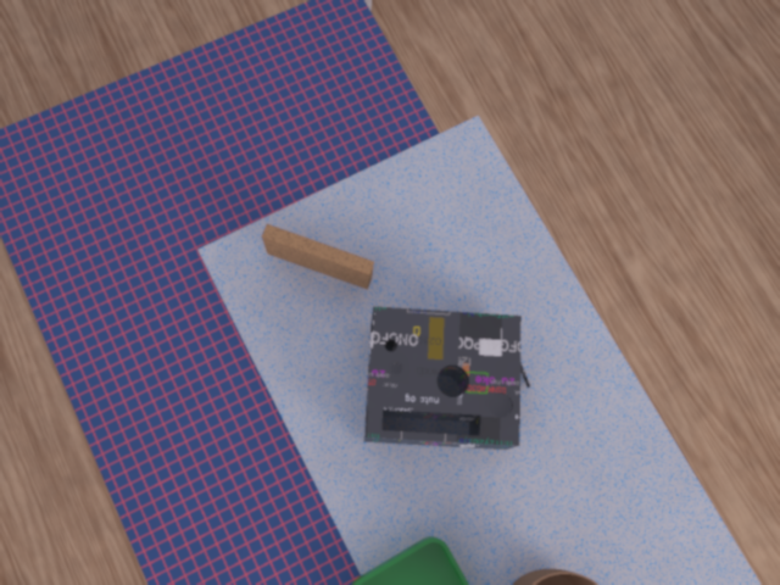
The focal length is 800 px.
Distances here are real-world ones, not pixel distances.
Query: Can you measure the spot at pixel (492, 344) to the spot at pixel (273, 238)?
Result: ~26.6 centimetres
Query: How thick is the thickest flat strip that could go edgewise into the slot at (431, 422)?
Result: ~2.1 centimetres
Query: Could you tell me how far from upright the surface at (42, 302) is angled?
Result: ~90 degrees
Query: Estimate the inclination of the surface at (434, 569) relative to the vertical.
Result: ~90 degrees
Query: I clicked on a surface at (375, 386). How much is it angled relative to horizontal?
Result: ~0 degrees
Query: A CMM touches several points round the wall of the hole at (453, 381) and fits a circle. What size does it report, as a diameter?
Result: ~3.5 centimetres
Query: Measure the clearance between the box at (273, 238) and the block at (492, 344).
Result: ~3.8 centimetres
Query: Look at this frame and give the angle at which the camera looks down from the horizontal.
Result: ~76 degrees
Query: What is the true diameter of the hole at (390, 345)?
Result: ~1.4 centimetres
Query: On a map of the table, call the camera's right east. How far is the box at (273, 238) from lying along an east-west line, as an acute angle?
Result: ~19 degrees
